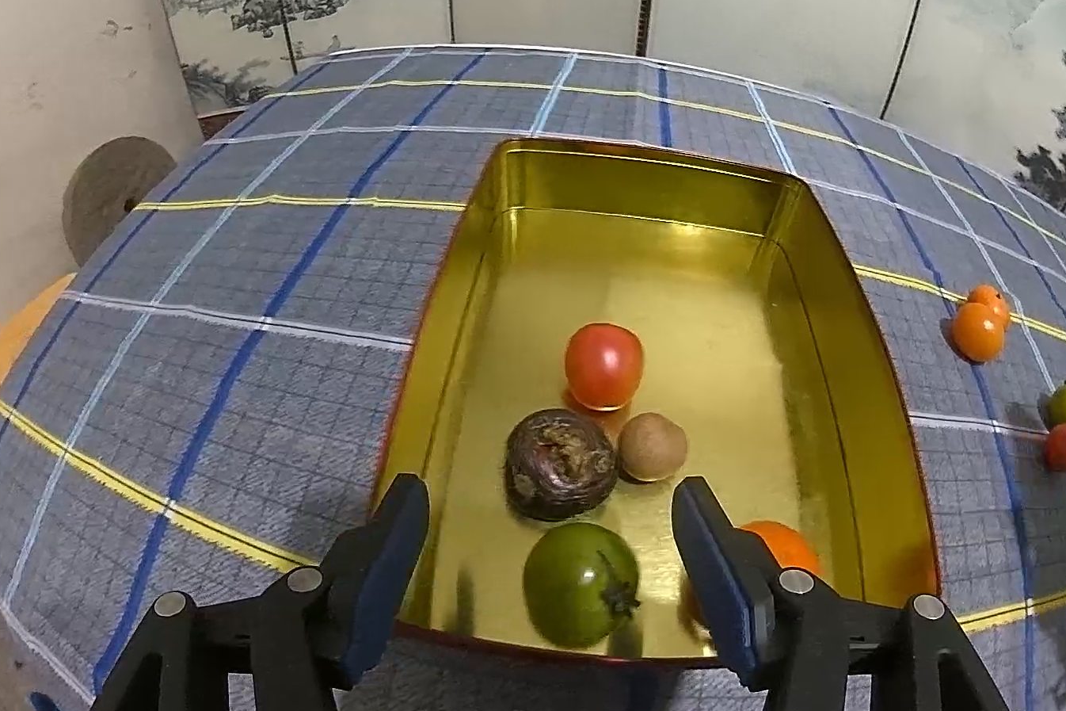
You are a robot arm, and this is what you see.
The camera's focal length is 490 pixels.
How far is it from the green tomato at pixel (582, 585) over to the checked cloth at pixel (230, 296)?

24.5 cm.

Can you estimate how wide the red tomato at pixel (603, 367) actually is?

3.0 cm.

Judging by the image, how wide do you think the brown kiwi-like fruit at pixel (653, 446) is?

2.5 cm.

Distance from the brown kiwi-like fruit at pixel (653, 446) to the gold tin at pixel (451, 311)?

9.7 cm.

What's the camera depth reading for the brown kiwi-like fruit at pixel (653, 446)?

16.5 cm.

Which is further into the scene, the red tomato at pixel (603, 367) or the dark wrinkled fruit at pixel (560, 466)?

The red tomato.

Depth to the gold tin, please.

19.7 cm.

